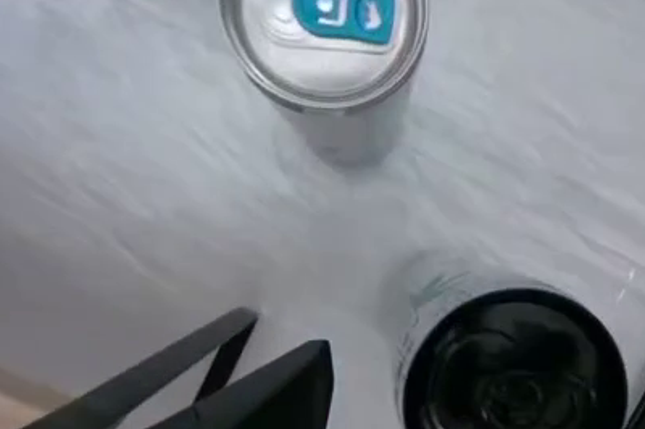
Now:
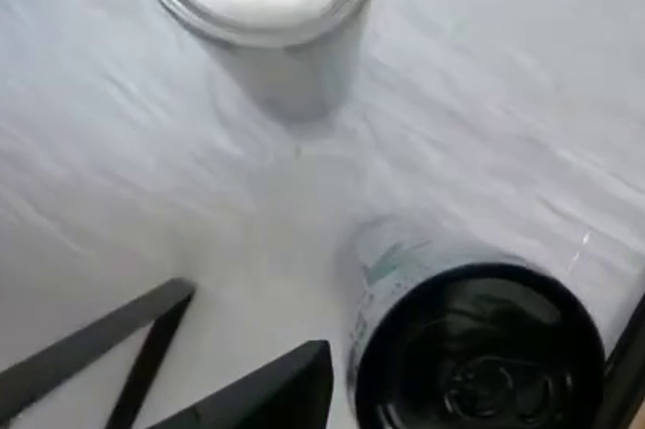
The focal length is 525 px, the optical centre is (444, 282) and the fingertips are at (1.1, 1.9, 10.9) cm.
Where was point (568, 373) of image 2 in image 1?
[592, 388]
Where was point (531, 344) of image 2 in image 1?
[558, 362]
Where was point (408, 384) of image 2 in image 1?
[449, 396]
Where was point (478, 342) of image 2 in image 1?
[510, 359]
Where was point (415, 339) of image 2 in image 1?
[454, 355]
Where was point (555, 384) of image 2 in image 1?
[580, 398]
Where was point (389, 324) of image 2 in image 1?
[432, 342]
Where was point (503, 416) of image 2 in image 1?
[534, 426]
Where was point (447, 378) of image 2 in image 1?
[483, 390]
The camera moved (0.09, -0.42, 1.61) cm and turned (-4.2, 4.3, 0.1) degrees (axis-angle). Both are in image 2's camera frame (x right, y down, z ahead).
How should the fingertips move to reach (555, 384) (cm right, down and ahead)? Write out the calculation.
Match in image 1: (580, 398)
Lens distortion: small
Corrected for the turn = (580, 398) rotated by (4.2, -4.3, -0.1) degrees = (537, 356)
Parallax in y = 356 - 384 = -28 px
Pixels from centre = 356 - 282 = 74 px
Depth = (focal length × move down - pixels from centre × move ahead) / parallax = (525 × (-0.42) - 74 × 1.61) / (-28) = (-220.5 - 119.14) / (-28) = -339.64 / (-28) = 12.1 cm
Right of the camera = (x - centre x) × depth / focal length = (555 - 444) × 12.1 / 525 = 2.6 cm
Down from the camera = (y - centre y) × depth / focal length = (384 - 282) × 12.1 / 525 = 2.4 cm
From the fingertips = (right, down, depth) - fingertips = (2.6, 2.4, 12.1) - (1.1, 1.9, 10.9) = (1.5, 0.5, 1.2) cm
Would the fingertips close on that exact spot? maybe
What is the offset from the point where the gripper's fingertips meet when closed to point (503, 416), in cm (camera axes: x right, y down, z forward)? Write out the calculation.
Match in image 1: (534, 426)
Lens distortion: small
Corrected for the turn = (534, 426) rotated by (4.2, -4.3, -0.1) degrees = (493, 384)
Parallax in y = 384 - 416 = -32 px
Pixels from centre = 384 - 282 = 102 px
Depth = (focal length × move down - pixels from centre × move ahead) / parallax = (525 × (-0.42) - 102 × 1.61) / (-32) = (-220.5 - 164.22) / (-32) = -384.72 / (-32) = 12.0 cm
Right of the camera = (x - centre x) × depth / focal length = (503 - 444) × 12.0 / 525 = 1.3 cm
Down from the camera = (y - centre y) × depth / focal length = (416 - 282) × 12.0 / 525 = 3.1 cm
From the fingertips = (right, down, depth) - fingertips = (1.3, 3.1, 12.0) - (1.1, 1.9, 10.9) = (0.2, 1.2, 1.1) cm
Would the fingertips close on that exact spot? maybe
